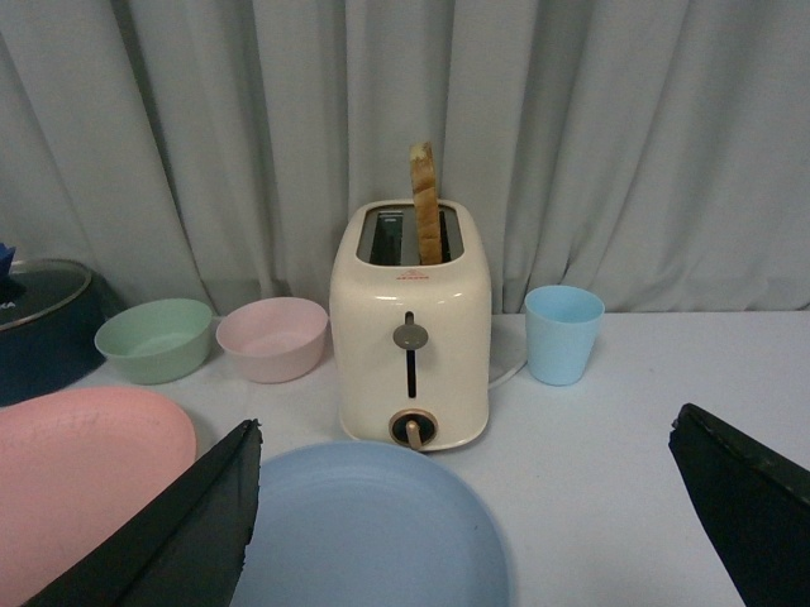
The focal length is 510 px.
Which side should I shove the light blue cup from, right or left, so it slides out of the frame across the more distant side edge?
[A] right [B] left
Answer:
A
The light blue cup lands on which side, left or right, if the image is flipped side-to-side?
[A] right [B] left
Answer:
B
